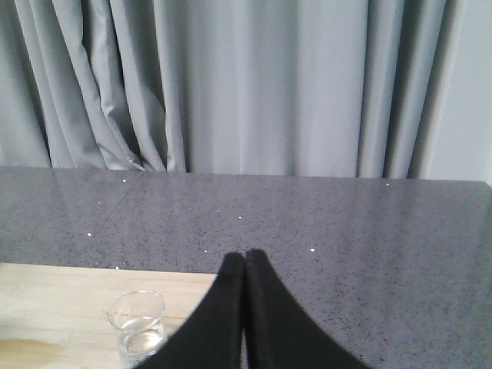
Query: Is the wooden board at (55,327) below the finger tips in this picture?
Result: yes
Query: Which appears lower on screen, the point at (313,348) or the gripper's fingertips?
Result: the point at (313,348)
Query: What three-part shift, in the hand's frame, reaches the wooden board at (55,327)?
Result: 200 millimeters to the left, 217 millimeters down and 222 millimeters forward
